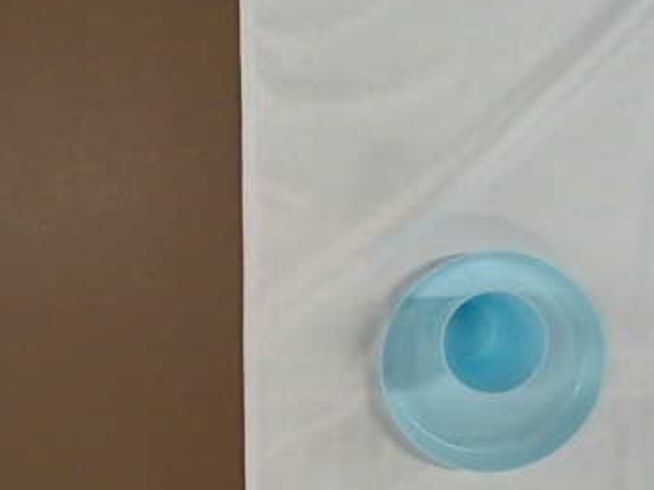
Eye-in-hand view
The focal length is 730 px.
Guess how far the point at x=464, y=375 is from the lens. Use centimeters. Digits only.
60.1
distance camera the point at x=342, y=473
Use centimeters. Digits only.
61.5
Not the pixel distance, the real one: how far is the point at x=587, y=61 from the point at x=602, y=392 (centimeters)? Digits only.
27.3
